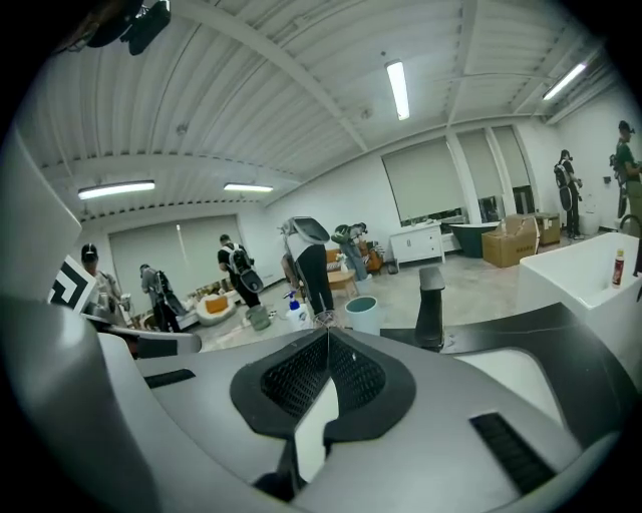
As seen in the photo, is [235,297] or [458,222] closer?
[458,222]

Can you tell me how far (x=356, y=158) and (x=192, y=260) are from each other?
15.818ft

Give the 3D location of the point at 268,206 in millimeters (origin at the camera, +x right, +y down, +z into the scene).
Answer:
(-2085, -1697, 4896)

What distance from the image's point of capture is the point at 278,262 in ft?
17.025

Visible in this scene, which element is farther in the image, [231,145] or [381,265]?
[381,265]

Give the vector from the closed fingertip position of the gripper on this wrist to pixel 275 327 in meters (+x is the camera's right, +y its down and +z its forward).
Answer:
(-0.801, 1.029, 1.996)

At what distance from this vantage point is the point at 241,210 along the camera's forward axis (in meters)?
4.265

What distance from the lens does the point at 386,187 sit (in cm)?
320.4

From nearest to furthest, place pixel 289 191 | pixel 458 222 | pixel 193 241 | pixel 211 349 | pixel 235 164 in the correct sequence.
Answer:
pixel 211 349 → pixel 235 164 → pixel 458 222 → pixel 193 241 → pixel 289 191

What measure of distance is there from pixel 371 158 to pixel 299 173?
1.878m

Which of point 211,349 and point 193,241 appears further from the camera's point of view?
point 193,241

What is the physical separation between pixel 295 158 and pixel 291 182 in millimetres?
807

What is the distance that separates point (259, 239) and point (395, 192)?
13.857ft

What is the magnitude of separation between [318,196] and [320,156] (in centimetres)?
110.1

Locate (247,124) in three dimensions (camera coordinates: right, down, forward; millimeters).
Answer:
(-1122, -1811, 1546)

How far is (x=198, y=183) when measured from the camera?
93.40 inches

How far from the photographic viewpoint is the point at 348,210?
12.195ft

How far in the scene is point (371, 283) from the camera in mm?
2748

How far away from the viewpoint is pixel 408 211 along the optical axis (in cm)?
314.2

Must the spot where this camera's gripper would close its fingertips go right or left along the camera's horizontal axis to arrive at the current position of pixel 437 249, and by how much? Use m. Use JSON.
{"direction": "right", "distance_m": 2.080}

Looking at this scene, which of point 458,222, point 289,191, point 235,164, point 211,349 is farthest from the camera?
point 289,191

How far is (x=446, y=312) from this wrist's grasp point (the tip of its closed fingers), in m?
1.794

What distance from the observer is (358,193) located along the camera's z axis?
11.529 feet

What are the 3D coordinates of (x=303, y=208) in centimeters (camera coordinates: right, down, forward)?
(-73.8, -137.7, 428.5)

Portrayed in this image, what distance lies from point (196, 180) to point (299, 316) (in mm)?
3541

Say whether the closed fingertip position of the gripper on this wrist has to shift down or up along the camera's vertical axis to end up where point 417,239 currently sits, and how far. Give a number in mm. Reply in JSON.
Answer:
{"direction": "up", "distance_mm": 360}

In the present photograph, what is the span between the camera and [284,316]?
94.75 inches
